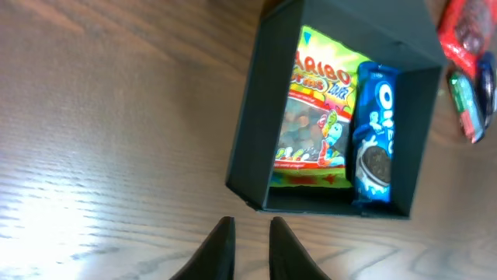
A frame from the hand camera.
In a 1x2 grid whose cells are indexed by decreasing x, which cell contains the Oreo packet near (373,127), column 0 or column 1? Column 0.
If the wrist camera were remounted upside down, on which side of the gripper would the Oreo packet near (373,127) show up in its photos, right or left? Left.
